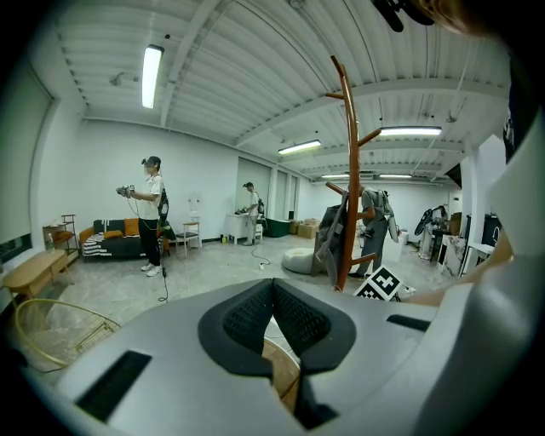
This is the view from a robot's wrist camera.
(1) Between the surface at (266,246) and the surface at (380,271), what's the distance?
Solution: ~3.86 m
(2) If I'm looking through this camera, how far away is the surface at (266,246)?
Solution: ~3.99 m
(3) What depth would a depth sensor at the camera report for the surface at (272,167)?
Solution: ~5.60 m
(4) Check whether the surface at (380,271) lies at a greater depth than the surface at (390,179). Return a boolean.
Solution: False
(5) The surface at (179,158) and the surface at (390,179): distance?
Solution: ~8.18 m
